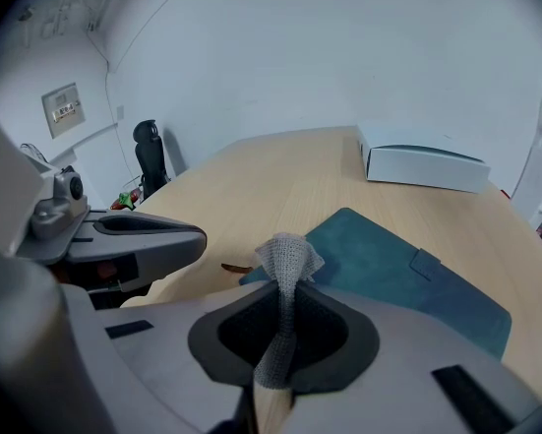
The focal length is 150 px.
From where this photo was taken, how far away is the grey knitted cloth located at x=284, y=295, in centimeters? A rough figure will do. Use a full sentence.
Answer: The grey knitted cloth located at x=284, y=295 appears at a camera distance of 10 centimeters.
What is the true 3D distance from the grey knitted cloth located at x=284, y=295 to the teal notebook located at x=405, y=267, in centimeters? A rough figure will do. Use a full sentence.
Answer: Measured in 3D, the distance from the grey knitted cloth located at x=284, y=295 to the teal notebook located at x=405, y=267 is 10 centimeters.
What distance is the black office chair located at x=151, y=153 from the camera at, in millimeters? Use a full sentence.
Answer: Along the camera's viewing axis, the black office chair located at x=151, y=153 is 1114 millimeters out.
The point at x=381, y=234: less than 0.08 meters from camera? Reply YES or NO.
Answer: NO
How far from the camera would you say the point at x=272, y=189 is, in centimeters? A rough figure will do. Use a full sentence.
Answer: The point at x=272, y=189 has a depth from the camera of 29 centimeters.
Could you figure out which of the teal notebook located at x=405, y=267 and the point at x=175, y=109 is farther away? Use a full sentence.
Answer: Ranking the teal notebook located at x=405, y=267 and the point at x=175, y=109 by depth, the farther comes out as the point at x=175, y=109.
